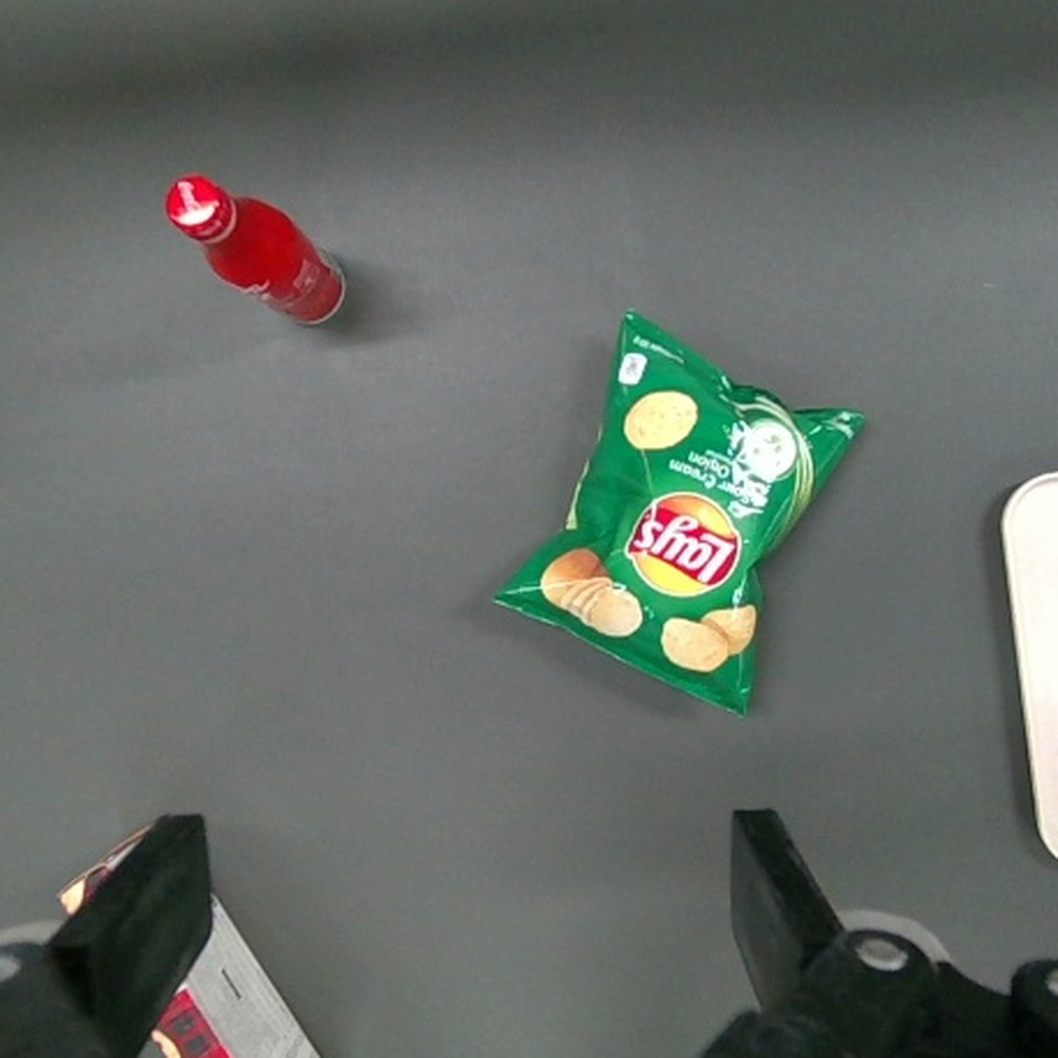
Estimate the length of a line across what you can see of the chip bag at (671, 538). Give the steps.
Physical size: about 18.4 cm
Endpoints: (619, 656), (740, 386)
Size in the image = sqrt((740 - 619)^2 + (656 - 386)^2) = 296 px
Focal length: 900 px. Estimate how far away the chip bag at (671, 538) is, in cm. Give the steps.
Depth = focal length * physical size / size in the image = 900 * 18.4 / 296 = 55.9 cm
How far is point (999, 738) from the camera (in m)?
0.60
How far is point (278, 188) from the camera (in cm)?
61.2
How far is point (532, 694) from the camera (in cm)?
61.8
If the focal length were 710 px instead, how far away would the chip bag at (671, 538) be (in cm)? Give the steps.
Depth = focal length * physical size / size in the image = 710 * 18.4 / 296 = 44.1 cm
